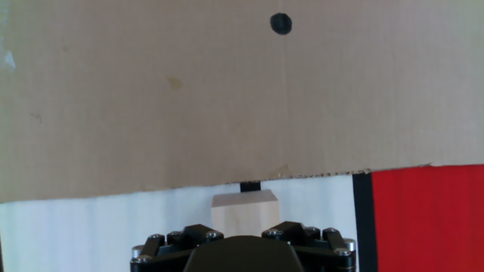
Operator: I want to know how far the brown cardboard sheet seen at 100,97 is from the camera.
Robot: The distance between the lens and the brown cardboard sheet seen at 100,97 is 33.9 centimeters.
